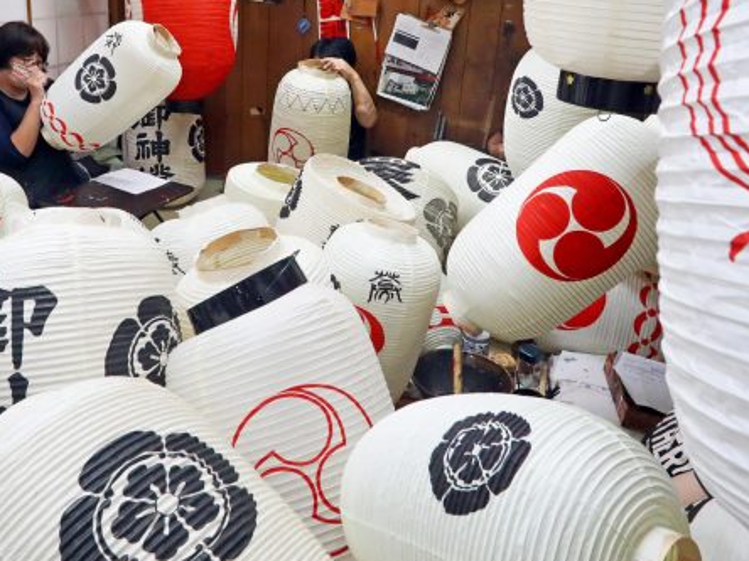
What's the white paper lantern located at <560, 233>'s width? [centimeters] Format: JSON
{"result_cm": 28.8}

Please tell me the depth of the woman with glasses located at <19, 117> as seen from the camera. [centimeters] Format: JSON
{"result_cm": 307.5}

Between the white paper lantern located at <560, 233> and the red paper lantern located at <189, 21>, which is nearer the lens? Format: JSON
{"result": "white paper lantern"}

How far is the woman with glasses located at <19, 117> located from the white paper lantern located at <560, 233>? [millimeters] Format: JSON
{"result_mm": 2275}

